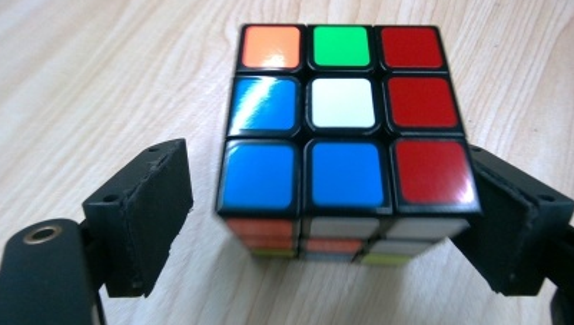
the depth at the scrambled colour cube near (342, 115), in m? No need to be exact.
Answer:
It's about 0.07 m away.
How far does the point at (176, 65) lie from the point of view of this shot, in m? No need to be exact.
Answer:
The point at (176, 65) sits about 0.16 m away.
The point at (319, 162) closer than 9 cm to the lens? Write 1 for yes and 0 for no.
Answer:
1
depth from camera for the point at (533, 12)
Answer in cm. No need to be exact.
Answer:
The depth is 17 cm.
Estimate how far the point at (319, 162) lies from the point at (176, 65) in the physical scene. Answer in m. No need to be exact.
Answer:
Somewhere around 0.12 m.
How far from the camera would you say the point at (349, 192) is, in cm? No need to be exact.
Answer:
I'd estimate 7 cm.
